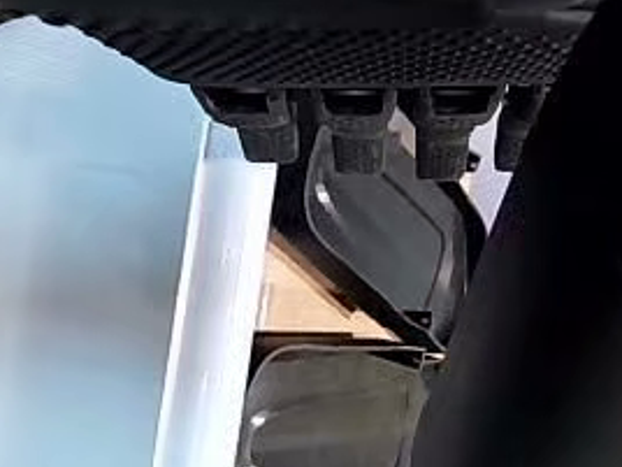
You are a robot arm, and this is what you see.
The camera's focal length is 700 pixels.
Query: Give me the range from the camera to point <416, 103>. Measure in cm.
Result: It's 14.2 cm away.
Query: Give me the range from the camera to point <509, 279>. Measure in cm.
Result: It's 6.5 cm away.
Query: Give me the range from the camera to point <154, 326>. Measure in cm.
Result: It's 31.6 cm away.
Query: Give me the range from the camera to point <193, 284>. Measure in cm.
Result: It's 30.0 cm away.
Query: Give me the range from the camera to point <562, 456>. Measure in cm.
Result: It's 6.3 cm away.
